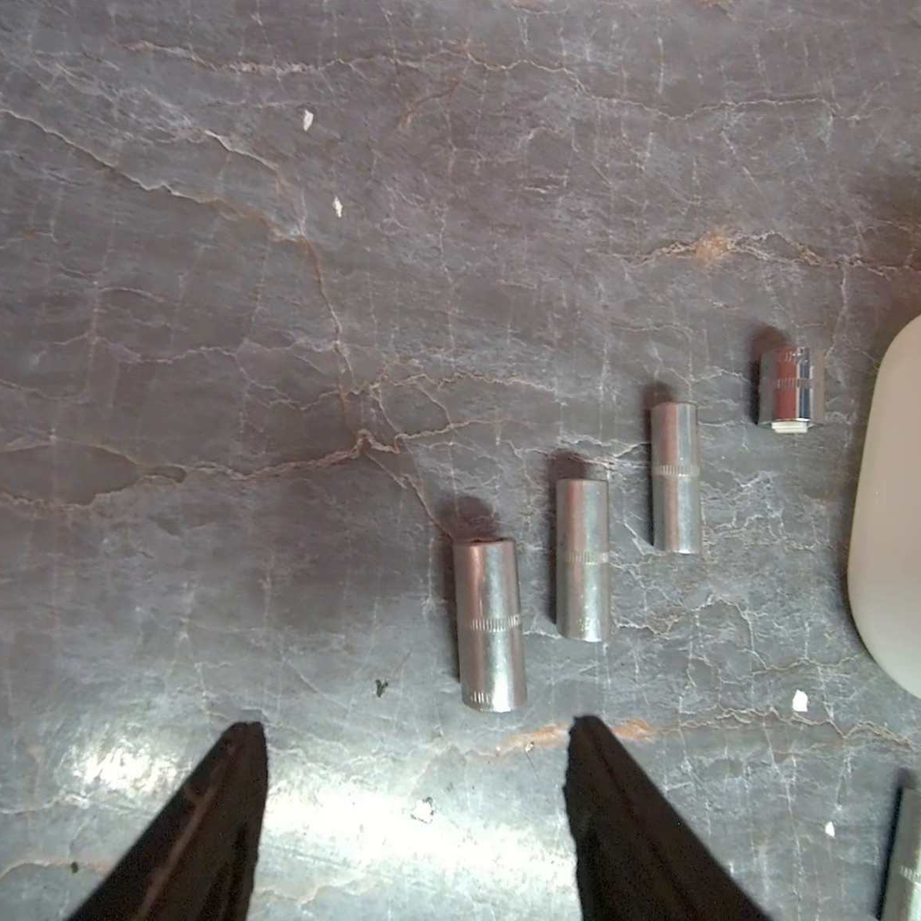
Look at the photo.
Suppose someone mistakenly exchanged the positions of the slim socket located at column 674, row 417 and the long silver socket located at column 491, row 636. Would the slim socket located at column 674, row 417 end up on the right or left of the long silver socket located at column 491, row 636 from this camera's view? Format: JSON
=> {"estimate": "left"}
Which side of the long silver socket located at column 491, row 636 is the shorter socket located at column 916, row 833 on, right or left? Format: JSON
=> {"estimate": "right"}
If the slim socket located at column 674, row 417 rolls and bumps the shorter socket located at column 916, row 833, does the shorter socket located at column 916, row 833 get pushed right or left as the camera sees it? Format: JSON
=> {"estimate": "right"}
With y measured upward from the image's bottom edge, which of the slim socket located at column 674, row 417 or the long silver socket located at column 491, row 636 comes first when sorting by y ascending? Format: JSON
=> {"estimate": "the long silver socket"}
